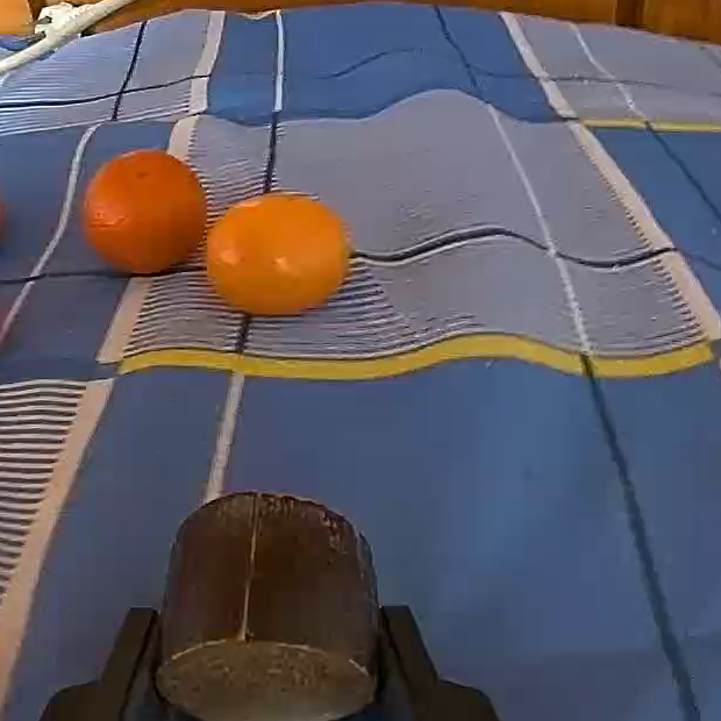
Operator: Suppose a sound pulse were emitted from the camera. Which would it hit sooner, the dark brown cylinder located at (271,592) or the larger orange mandarin located at (271,251)?
Robot: The dark brown cylinder
Operator: Suppose the image is mirrored top-to-bottom; is the larger orange mandarin located at (271,251) then positioned lower in it than the dark brown cylinder located at (271,592)?
Robot: Yes
